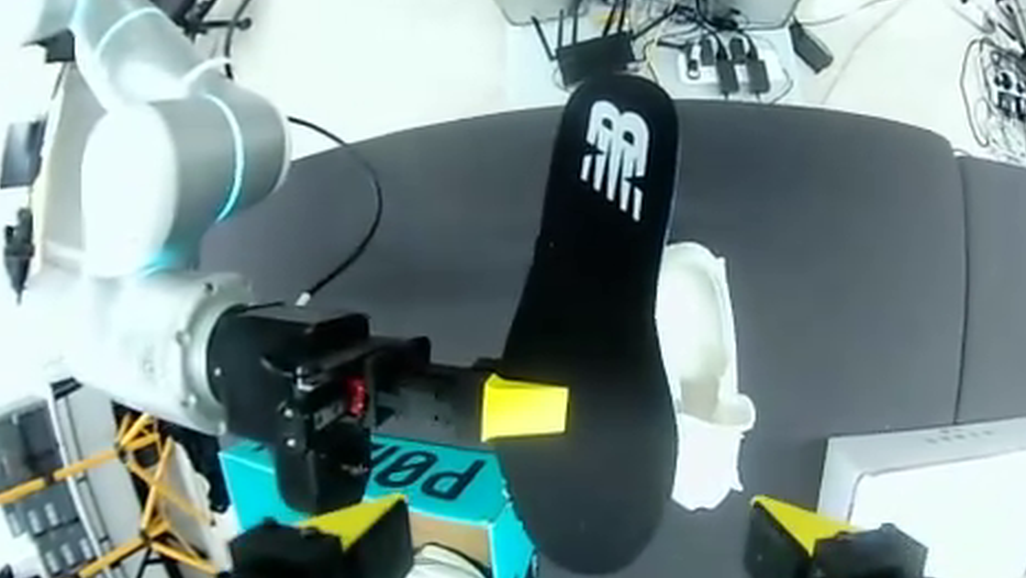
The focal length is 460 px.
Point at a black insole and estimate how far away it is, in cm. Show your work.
Pixel: (589, 486)
Opposite edges: (513, 323), (654, 324)
Apparent span = sqrt((654 - 513)^2 + (324 - 323)^2) = 141 px
Physical span ≈ 6.4 cm
Distance = focal length * physical span / apparent span = 460 * 6.4 / 141 = 20.9 cm
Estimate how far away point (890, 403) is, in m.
0.470
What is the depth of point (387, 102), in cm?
128.3
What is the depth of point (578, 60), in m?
1.040
